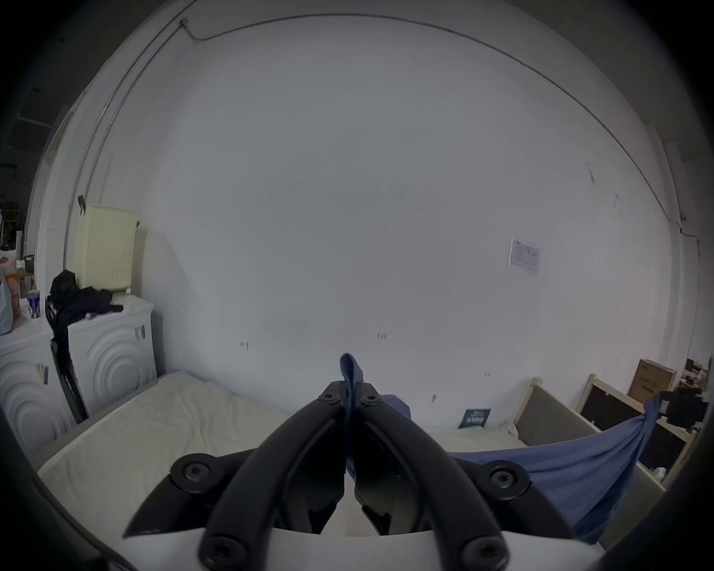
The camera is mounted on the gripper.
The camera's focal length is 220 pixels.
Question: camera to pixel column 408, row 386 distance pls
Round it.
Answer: around 38 inches

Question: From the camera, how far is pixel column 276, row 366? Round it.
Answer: around 38 inches

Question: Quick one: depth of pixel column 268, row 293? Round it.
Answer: around 37 inches

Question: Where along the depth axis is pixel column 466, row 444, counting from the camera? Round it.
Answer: around 32 inches

